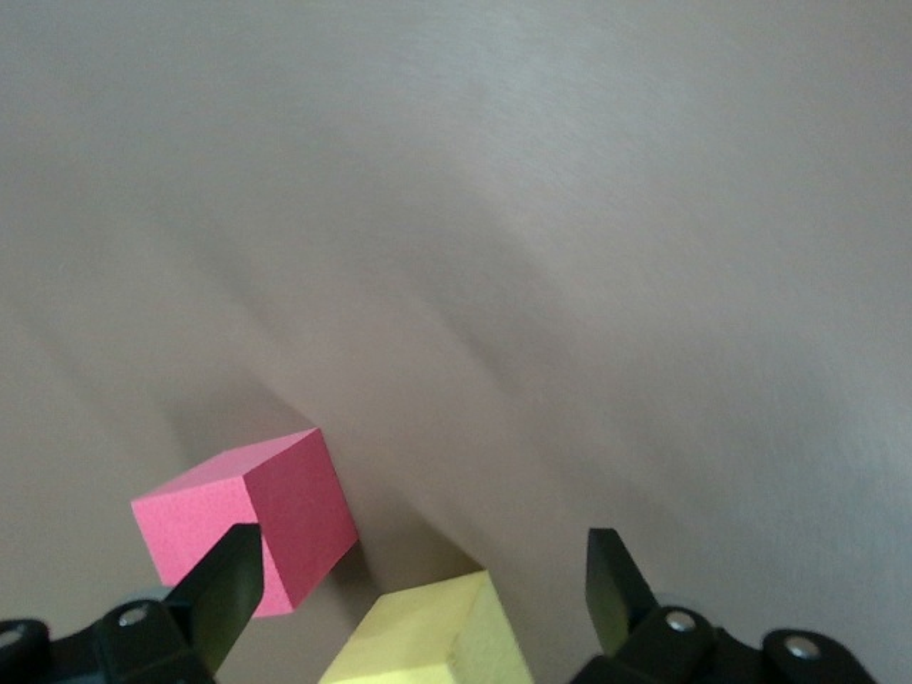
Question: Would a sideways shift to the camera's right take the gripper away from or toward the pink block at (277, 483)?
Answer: away from

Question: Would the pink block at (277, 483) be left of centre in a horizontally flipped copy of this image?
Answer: no

